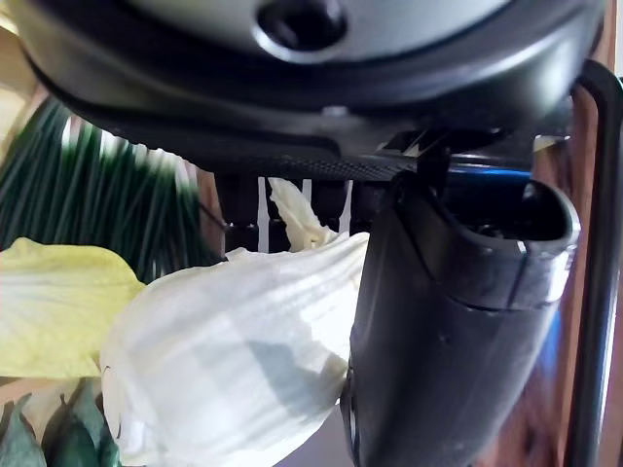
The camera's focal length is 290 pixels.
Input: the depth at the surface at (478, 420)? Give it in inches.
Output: 2.4 in.
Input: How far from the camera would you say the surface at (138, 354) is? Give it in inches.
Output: 3.5 in.
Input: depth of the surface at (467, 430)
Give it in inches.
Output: 2.4 in.
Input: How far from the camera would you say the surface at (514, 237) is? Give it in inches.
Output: 2.1 in.
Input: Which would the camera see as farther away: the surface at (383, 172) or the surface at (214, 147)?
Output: The surface at (383, 172).
